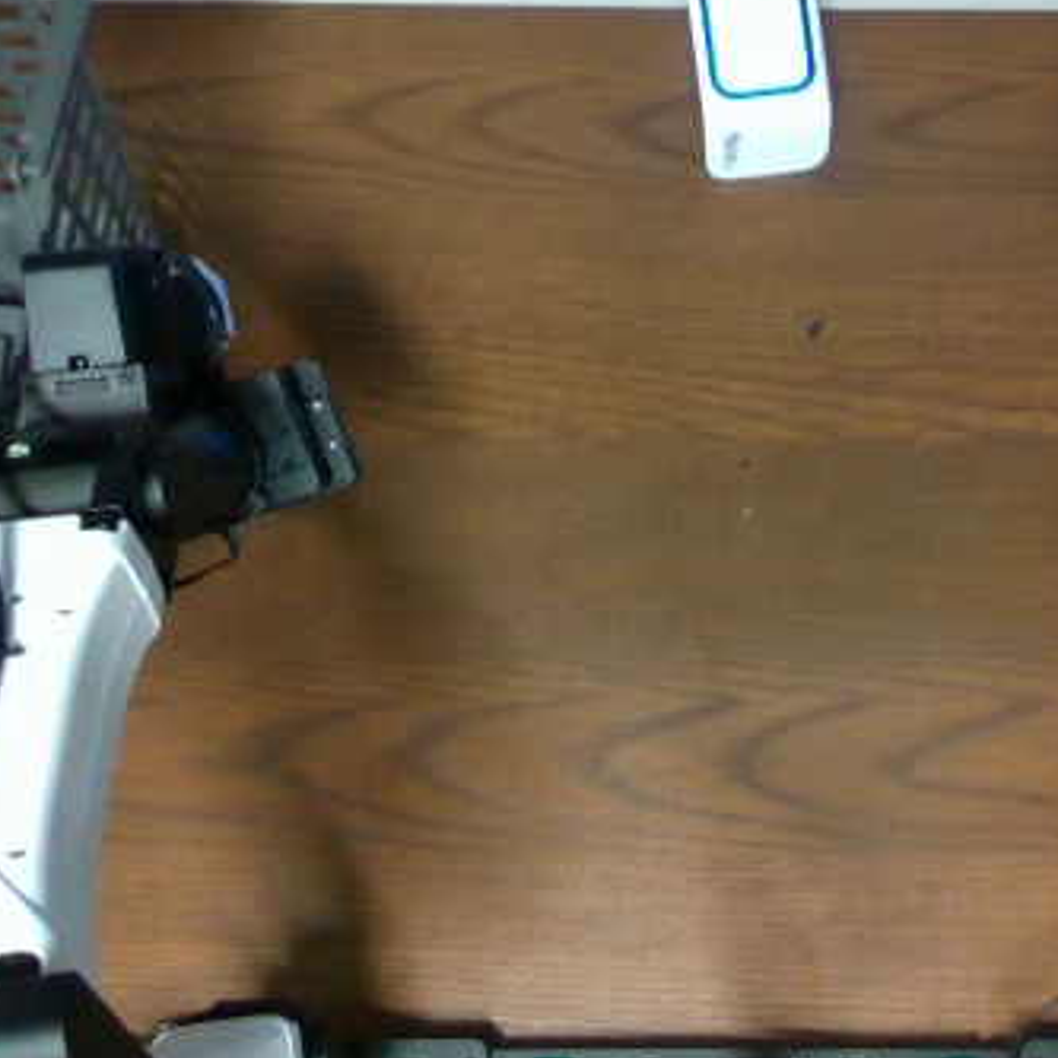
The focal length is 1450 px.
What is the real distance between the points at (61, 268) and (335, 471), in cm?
18.5
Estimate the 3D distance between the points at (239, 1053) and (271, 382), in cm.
31.0
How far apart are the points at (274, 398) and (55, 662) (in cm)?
25.4
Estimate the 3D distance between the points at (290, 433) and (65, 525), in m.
0.202
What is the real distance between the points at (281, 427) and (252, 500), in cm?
4.0
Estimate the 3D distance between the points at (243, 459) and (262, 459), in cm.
2.4
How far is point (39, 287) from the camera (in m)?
0.587
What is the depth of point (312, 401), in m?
0.740
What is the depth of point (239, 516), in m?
0.724
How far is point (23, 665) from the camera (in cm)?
48.1
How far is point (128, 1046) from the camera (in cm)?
43.9
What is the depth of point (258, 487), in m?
0.721
